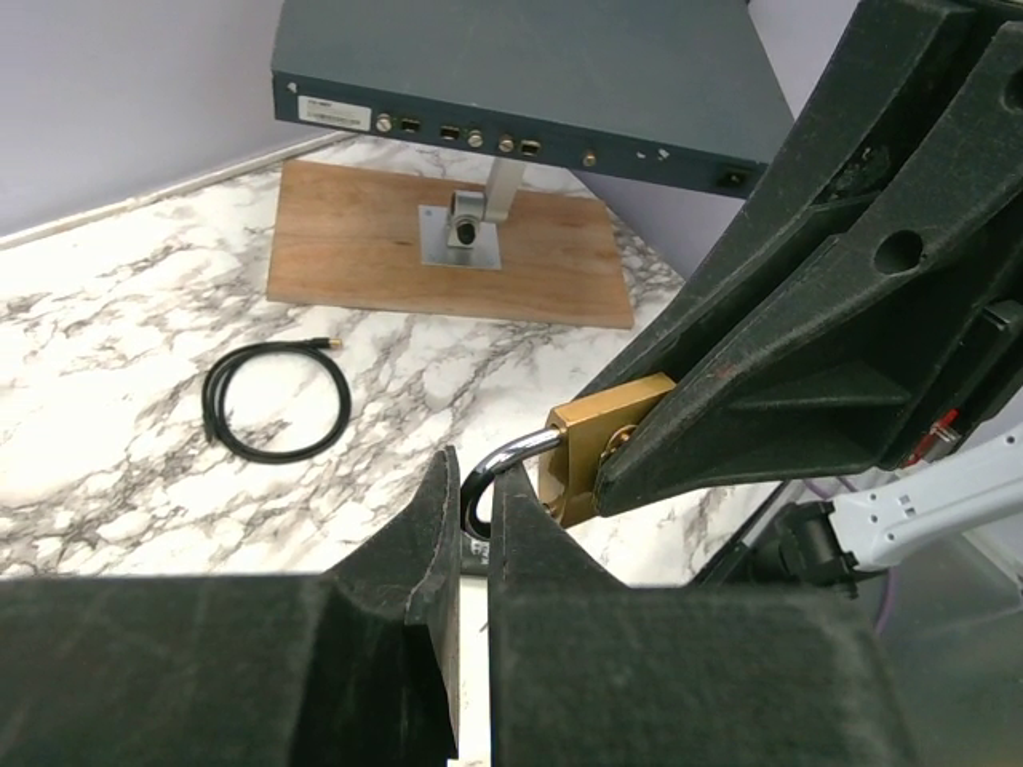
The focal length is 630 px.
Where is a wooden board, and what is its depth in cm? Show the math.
Position in the image: (368, 240)
Edge pixels: (276, 229), (624, 271)
Apparent size = sqrt((624 - 276)^2 + (271 - 229)^2) = 351 px
True size ≈ 43.9 cm
Distance = focal length * true size / apparent size = 630 * 43.9 / 351 = 78.8 cm
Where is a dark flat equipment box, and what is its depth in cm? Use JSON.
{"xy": [512, 56], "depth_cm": 49.5}
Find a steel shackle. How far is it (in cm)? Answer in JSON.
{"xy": [496, 464], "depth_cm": 13.3}
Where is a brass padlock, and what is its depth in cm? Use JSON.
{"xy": [595, 456], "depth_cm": 14.5}
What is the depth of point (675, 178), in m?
0.524
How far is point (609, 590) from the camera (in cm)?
3.4
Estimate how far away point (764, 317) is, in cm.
13.3
